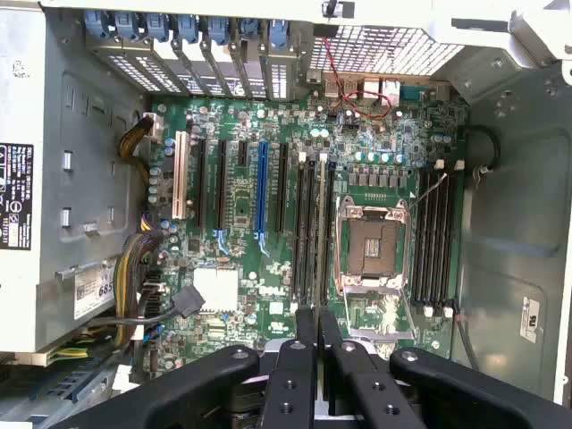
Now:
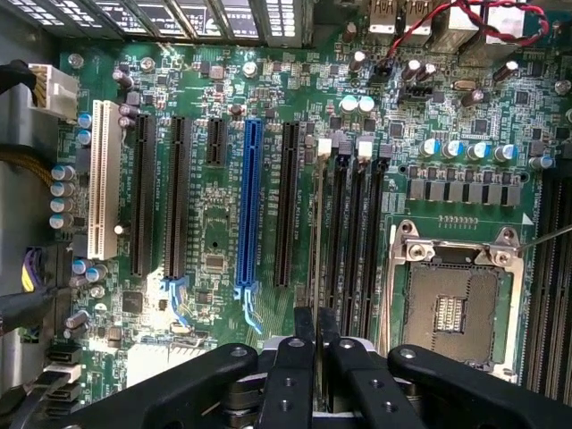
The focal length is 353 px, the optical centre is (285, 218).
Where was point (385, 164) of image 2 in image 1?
[334, 165]
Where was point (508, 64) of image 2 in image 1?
[397, 113]
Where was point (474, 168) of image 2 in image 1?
[383, 167]
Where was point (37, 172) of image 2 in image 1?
[141, 171]
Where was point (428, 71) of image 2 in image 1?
[356, 116]
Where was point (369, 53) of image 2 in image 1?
[326, 105]
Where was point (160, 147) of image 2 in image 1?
[210, 156]
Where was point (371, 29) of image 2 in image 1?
[325, 95]
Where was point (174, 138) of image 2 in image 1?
[220, 151]
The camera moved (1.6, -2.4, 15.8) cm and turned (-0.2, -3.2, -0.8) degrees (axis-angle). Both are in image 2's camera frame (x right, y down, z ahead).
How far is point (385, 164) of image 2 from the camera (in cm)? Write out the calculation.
In image 1: (334, 165)
Lens distortion: small
Without the rotation = (334, 165) rotated by (0.2, 3.2, 0.8) degrees = (355, 164)
Parallax in x = 355 - 385 = -30 px
Pixels from centre = 355 - 285 = 70 px
Depth = (focal length * move right - pixels from centre * move ahead) / parallax = (353 * 1.6 - 70 * 15.8) / (-30) = (564.8 - 1106) / (-30) = -541.2 / (-30) = 18.0 cm
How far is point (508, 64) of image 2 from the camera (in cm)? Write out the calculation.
In image 1: (397, 113)
Lens distortion: small
Without the rotation = (397, 113) rotated by (0.2, 3.2, 0.8) degrees = (421, 111)
Parallax in x = 421 - 508 = -87 px
Pixels from centre = 421 - 285 = 136 px
Depth = (focal length * move right - pixels from centre * move ahead) / parallax = (353 * 1.6 - 136 * 15.8) / (-87) = (564.8 - 2148.8) / (-87) = -1584 / (-87) = 18.2 cm
